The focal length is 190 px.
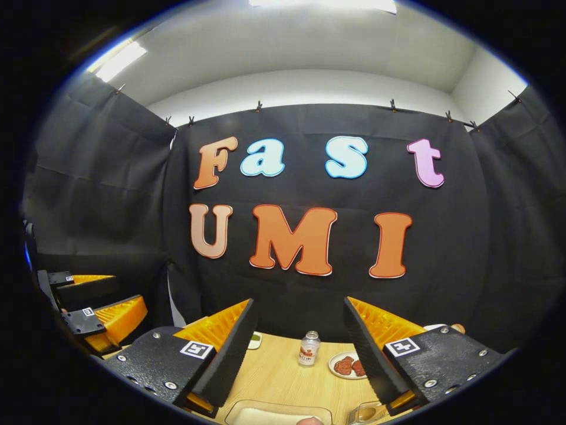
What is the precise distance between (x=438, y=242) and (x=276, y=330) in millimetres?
819

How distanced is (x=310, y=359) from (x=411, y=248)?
577mm

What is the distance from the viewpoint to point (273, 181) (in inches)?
31.42

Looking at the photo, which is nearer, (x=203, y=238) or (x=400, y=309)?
(x=400, y=309)

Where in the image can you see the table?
(272, 372)

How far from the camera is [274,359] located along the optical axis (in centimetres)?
47.5

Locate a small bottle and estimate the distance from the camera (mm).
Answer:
[308,348], 419 mm

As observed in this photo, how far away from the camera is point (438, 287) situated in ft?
1.708

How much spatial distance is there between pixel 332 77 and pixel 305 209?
112.1 centimetres

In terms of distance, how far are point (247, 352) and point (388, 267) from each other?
652 millimetres

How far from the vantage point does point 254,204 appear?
808 mm

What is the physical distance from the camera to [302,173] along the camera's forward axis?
2.510 ft

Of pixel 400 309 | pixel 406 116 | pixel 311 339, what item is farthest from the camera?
pixel 406 116

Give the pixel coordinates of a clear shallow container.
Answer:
[278, 413]

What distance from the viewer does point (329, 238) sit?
0.694 m

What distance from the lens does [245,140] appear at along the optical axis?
2.824ft

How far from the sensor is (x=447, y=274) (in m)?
0.515

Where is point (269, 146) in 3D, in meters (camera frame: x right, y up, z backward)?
(-0.065, 0.348, -0.827)

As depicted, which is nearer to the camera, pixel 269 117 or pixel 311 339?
pixel 311 339

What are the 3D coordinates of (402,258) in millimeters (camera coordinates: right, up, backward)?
(455, -198, -597)
